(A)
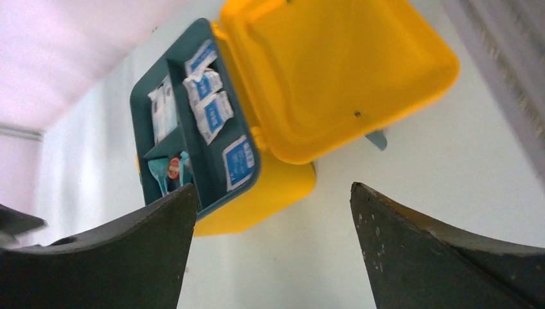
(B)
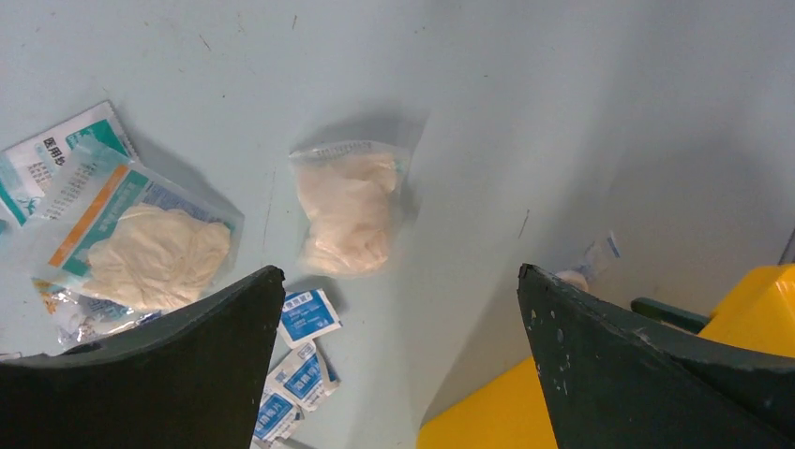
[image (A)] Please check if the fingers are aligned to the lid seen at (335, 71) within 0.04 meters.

no

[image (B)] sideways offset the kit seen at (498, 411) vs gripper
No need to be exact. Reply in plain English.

For the kit seen at (498, 411): 0.07 meters right.

